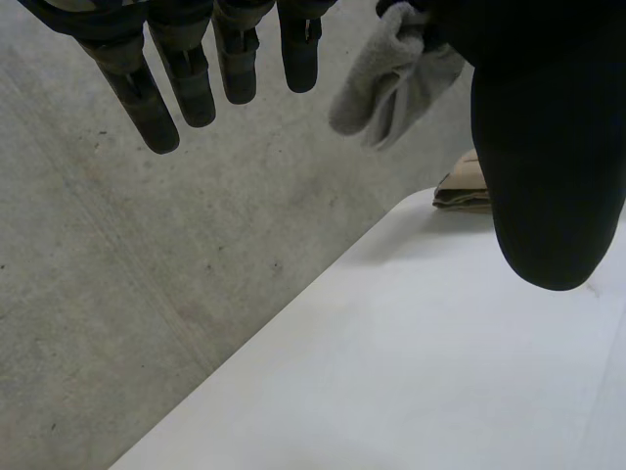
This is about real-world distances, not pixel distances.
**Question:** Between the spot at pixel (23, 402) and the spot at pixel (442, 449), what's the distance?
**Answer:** 53.3 centimetres

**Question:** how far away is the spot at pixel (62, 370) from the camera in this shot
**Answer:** 53.6 centimetres

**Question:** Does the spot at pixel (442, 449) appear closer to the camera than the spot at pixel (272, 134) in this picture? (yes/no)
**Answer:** Yes

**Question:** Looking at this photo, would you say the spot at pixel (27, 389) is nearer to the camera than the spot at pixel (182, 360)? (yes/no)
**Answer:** Yes

